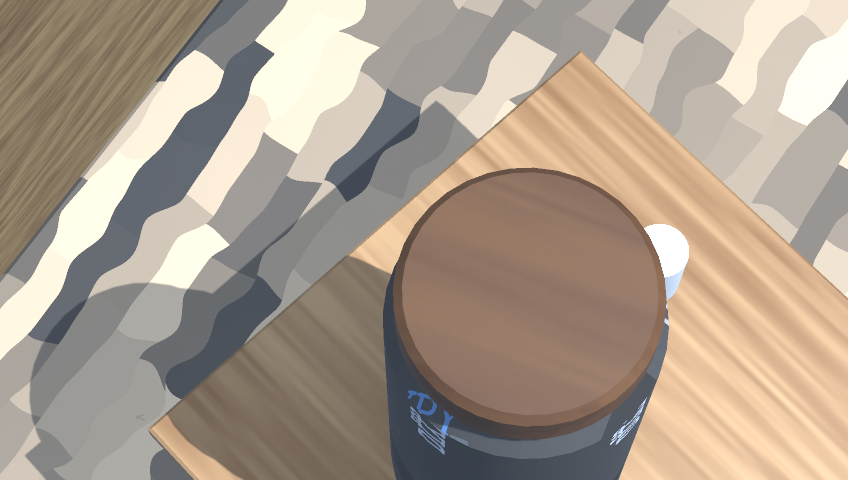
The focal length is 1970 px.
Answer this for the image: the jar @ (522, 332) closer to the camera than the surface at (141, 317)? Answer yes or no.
yes

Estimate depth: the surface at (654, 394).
56.7 cm

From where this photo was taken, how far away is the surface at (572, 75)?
60.3 cm

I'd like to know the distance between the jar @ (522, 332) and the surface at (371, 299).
15.3 cm

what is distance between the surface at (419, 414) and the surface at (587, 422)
4.0 cm

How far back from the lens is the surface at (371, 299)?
57.8 cm

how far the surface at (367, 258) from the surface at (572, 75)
8.6 cm

